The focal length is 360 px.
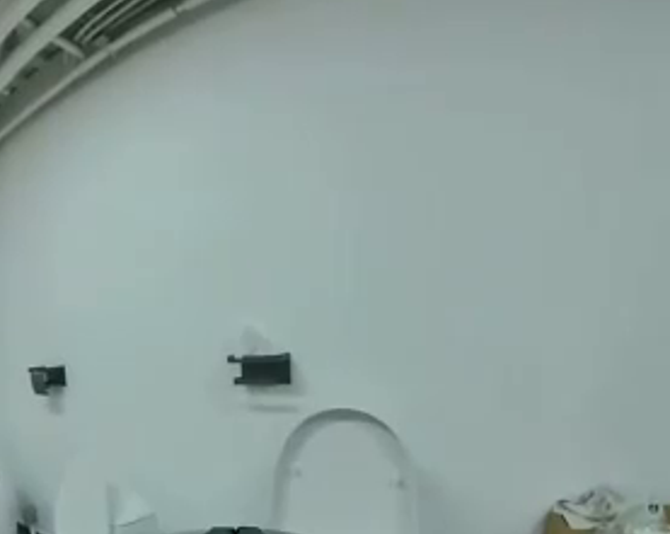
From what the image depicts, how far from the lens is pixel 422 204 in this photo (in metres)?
1.00

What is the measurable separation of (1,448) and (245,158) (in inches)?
85.03

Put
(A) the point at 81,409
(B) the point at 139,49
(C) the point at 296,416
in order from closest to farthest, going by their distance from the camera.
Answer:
(C) the point at 296,416 → (A) the point at 81,409 → (B) the point at 139,49

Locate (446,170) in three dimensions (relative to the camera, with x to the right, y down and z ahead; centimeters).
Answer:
(29.4, -25.7, 100.0)

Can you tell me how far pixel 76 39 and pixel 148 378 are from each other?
1.50m

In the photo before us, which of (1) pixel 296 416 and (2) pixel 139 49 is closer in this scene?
(1) pixel 296 416

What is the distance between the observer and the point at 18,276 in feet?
4.73

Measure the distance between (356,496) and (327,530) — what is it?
117 mm

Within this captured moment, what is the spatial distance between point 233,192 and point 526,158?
833 mm

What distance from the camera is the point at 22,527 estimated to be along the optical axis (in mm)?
1134

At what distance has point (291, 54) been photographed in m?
1.16

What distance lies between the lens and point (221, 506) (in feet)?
3.36

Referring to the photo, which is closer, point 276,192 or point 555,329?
point 555,329

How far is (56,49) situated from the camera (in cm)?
154.8

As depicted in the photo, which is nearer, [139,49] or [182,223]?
[182,223]

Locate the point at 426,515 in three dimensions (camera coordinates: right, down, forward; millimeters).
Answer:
(287, 663, 876)

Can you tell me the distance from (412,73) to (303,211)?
505 millimetres

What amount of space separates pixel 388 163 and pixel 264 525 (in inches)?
45.96

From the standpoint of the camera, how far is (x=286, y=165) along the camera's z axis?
1.11 m

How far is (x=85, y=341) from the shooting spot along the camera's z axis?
4.135 ft

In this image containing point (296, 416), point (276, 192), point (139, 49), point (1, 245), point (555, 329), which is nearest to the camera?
point (555, 329)

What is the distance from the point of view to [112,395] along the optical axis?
47.01 inches

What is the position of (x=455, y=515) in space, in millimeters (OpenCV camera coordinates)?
(363, 649, 859)
